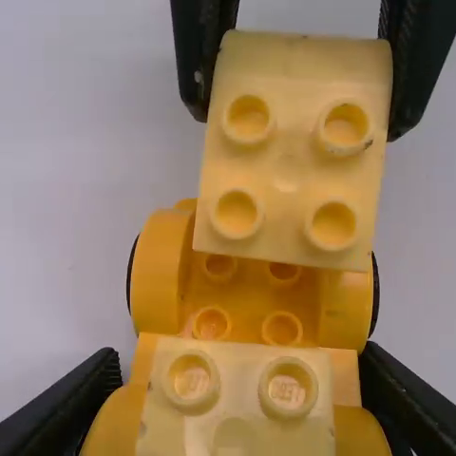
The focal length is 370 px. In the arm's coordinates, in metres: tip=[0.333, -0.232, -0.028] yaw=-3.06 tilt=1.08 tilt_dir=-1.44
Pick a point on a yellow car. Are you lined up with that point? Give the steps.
Yellow car: pixel (155, 279)
Spot straight below the gripper: (236, 366)
Error right in the picture ≈ -0.015 m
Error up in the picture ≈ 0.011 m
Picture right, in the arm's axes = (cos(yaw), sin(yaw)) = (cos(-3.06), sin(-3.06)) = (-0.997, -0.082)
Picture up, in the arm's axes = (-sin(yaw), cos(yaw)) = (0.082, -0.997)
Move = error right × picture right + error up × picture up = -0.015 × (-0.997, -0.082) + 0.011 × (0.082, -0.997) = (0.016, -0.010) m
Target = tip + move = (0.333, -0.232) + (0.016, -0.010) = (0.349, -0.242) m
Distance to move = √(0.016² + (-0.010)²) = 0.019 m
Lined up (within 0.02 m)? 0.019 < 0.02, so yes
